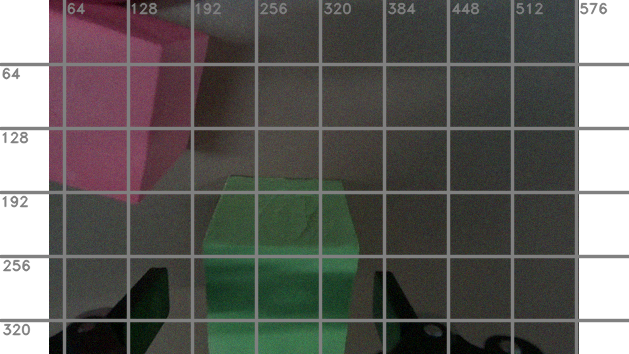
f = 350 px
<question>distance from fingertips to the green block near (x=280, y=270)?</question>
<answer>3.7cm.</answer>
